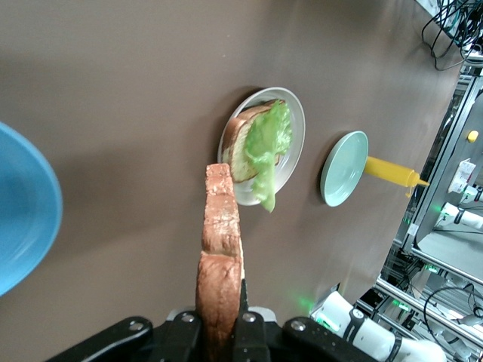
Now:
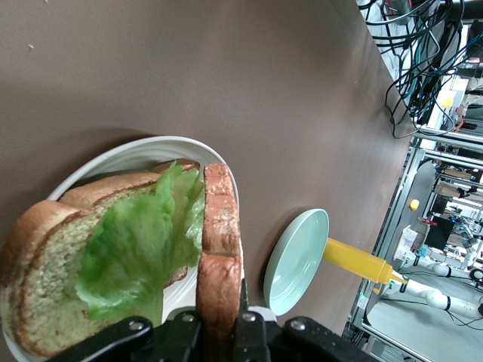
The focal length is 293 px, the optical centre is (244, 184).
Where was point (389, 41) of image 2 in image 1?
out of view
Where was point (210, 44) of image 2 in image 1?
[288, 33]
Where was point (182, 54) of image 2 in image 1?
[275, 43]
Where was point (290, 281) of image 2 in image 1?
[340, 184]
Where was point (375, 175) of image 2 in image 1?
[416, 106]
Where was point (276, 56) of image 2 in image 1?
[325, 30]
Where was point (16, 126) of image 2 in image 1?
[218, 89]
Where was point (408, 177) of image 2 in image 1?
[465, 108]
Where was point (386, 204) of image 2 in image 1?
[433, 134]
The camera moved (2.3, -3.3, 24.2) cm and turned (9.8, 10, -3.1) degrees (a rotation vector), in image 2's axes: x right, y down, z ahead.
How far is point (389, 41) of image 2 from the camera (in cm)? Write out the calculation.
In image 1: out of view, so can't triangulate
Depth: about 56.2 cm
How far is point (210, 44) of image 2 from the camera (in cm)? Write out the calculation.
In image 1: (288, 33)
Lens distortion: small
Without the rotation = (288, 33) rotated by (-9.8, -10, 3.1) degrees = (241, 94)
Parallax in y = 94 - 44 = 50 px
Pixels from centre = 94 - 184 = -90 px
Depth = (focal length * move down - pixels from centre * move ahead) / parallax = (293 * (-3.3) - (-90) * 24.2) / 50 = (-966.9 - (-2178)) / 50 = 1211.1 / 50 = 24.2 cm
